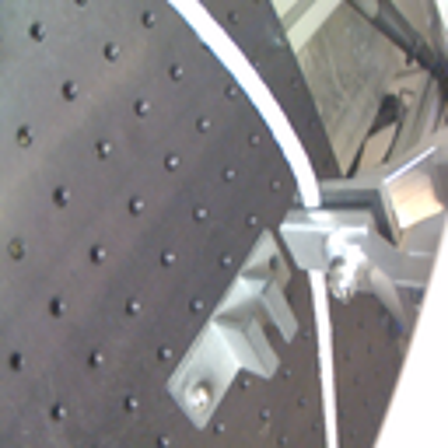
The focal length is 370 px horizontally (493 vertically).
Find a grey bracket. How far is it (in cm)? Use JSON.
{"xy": [232, 341], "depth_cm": 18.5}
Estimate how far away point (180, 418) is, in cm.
17.9
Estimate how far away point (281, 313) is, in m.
0.183
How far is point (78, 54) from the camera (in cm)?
15.0
